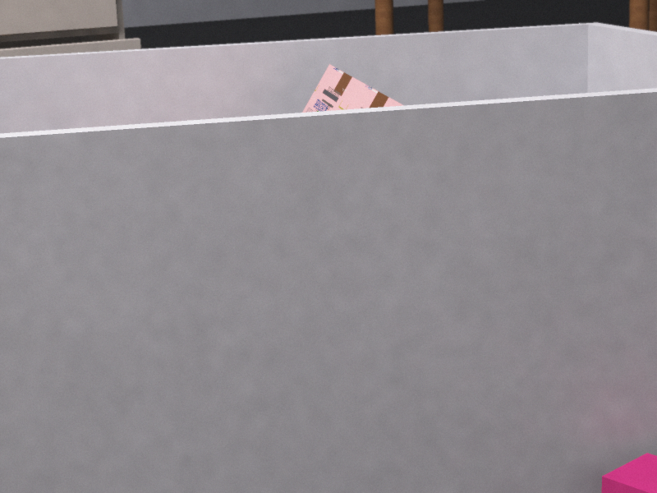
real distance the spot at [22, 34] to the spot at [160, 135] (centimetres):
131
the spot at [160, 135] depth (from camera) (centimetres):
56
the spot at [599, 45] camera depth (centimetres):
98
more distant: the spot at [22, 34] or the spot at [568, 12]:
spot at [568, 12]
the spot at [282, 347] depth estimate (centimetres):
59
